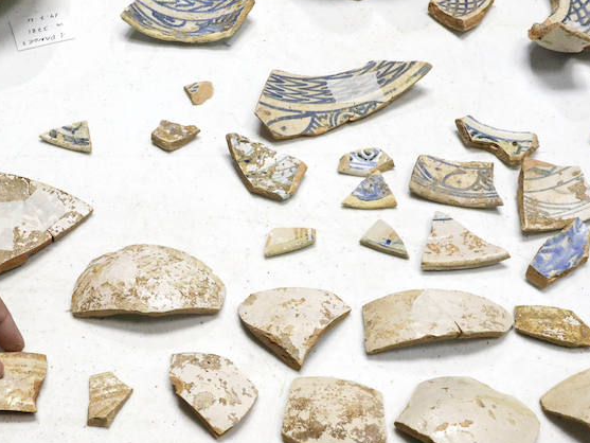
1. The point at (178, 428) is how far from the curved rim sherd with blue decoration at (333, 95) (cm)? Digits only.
29.5
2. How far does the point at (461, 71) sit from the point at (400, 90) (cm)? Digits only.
6.8
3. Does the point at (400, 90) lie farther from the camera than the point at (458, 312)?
Yes.
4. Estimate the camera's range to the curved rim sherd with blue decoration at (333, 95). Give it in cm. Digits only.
78.4
